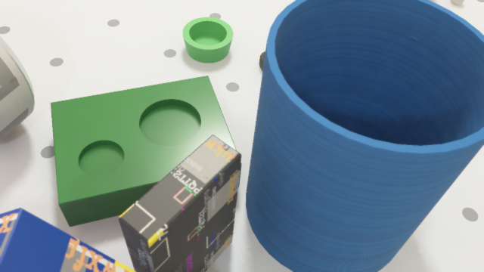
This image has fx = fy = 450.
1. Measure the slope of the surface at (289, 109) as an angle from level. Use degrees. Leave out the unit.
90
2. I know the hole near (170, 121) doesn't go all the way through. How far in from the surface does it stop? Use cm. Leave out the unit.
0.6
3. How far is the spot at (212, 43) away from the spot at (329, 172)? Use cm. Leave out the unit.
19.6
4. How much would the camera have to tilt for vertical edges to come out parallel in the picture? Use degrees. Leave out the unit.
51
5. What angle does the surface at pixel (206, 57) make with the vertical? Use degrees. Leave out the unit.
9
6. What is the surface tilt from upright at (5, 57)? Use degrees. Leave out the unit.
27
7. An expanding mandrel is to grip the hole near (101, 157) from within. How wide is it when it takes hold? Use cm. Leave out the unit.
2.4
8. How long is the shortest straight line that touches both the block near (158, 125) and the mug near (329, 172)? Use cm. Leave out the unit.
0.5
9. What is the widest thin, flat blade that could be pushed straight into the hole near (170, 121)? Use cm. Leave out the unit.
3.5
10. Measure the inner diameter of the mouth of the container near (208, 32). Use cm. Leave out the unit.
2.7
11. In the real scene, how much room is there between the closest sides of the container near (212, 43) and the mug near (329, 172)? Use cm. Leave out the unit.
8.3
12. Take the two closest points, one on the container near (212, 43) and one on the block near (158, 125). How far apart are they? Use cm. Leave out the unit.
3.4
